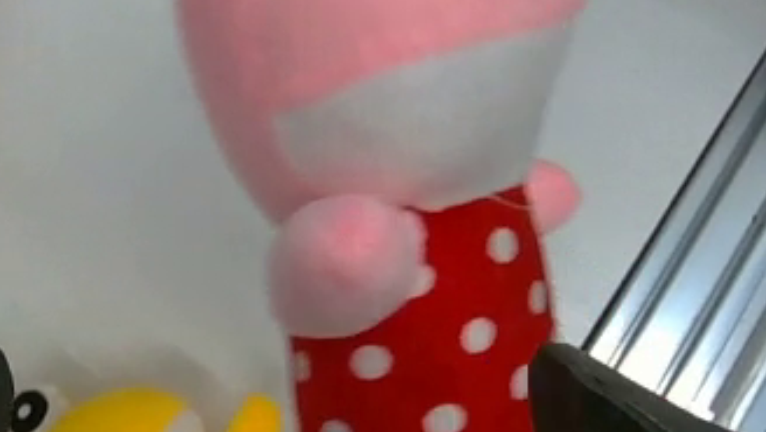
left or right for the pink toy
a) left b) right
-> b
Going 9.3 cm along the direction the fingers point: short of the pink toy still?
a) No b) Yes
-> a
